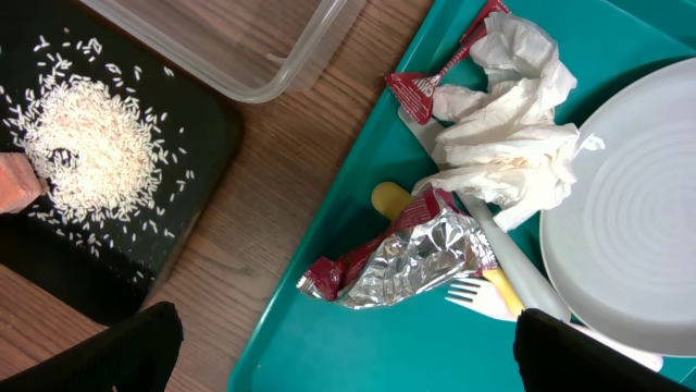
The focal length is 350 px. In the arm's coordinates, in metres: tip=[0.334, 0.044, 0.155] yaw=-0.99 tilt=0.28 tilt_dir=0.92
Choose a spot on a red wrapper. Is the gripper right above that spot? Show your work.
Red wrapper: at (411, 85)
Spot straight below the gripper: (369, 204)
Error right in the image ≈ 0.024 m
Error up in the image ≈ 0.076 m
Image right, in the arm's axes = (cos(yaw), sin(yaw)) = (cos(-0.99), sin(-0.99)) = (0.549, -0.836)
Image up, in the arm's axes = (-sin(yaw), cos(yaw)) = (0.836, 0.549)
Move = error right × image right + error up × image up = 0.024 × (0.549, -0.836) + 0.076 × (0.836, 0.549) = (0.077, 0.022) m
Target = tip + move = (0.334, 0.044) + (0.077, 0.022) = (0.411, 0.066) m
Distance to move = √(0.077² + 0.022²) = 0.080 m
Lined up (within 0.02 m)? 0.080 ≥ 0.02, so no
